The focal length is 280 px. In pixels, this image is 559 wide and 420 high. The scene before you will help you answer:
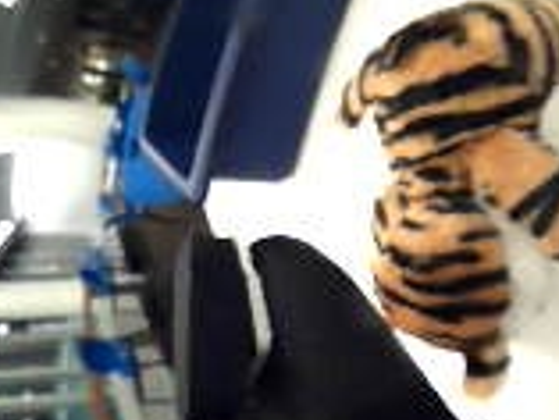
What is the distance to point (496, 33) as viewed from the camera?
0.06 metres

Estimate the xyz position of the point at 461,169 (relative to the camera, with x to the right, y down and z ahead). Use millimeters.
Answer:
(59, -13, 79)

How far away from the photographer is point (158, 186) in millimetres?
761

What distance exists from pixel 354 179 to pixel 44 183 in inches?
203.38

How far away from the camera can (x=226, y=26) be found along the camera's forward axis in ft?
1.09

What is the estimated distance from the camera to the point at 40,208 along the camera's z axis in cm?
371.7

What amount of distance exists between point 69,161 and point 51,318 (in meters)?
2.50

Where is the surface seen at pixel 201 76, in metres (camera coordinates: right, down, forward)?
(-0.108, -0.181, 0.344)

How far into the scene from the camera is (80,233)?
14.262 feet

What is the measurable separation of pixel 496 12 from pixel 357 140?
0.478 ft

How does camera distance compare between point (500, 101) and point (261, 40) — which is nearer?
point (500, 101)

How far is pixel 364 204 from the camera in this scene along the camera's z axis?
0.20 m

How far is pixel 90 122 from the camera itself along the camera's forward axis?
309.1 centimetres

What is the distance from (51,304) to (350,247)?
11.948 ft

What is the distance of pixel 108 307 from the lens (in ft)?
8.33

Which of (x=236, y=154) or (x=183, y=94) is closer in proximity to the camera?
(x=236, y=154)

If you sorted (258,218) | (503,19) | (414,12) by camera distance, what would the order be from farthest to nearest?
(258,218) → (414,12) → (503,19)

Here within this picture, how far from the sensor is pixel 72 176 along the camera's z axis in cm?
388.7

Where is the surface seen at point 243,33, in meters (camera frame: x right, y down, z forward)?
(-0.023, -0.111, 0.154)

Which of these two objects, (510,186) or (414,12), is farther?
(414,12)

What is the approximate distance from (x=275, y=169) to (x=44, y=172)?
5.03m

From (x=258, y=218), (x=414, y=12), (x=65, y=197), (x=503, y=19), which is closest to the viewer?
(x=503, y=19)
